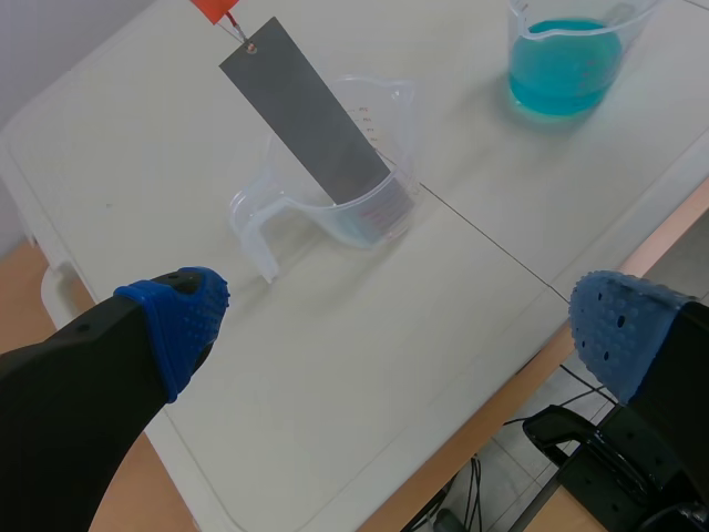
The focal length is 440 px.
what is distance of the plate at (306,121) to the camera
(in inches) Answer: About 10.8 in.
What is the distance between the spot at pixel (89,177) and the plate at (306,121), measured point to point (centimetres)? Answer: About 26.5 cm, straight-line.
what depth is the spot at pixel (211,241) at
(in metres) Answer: It's roughly 0.358 m from the lens.
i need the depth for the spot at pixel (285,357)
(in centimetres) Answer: It's about 30.8 cm away.
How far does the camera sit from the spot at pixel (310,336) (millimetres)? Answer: Its depth is about 309 mm.
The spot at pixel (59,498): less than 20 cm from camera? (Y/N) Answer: Y
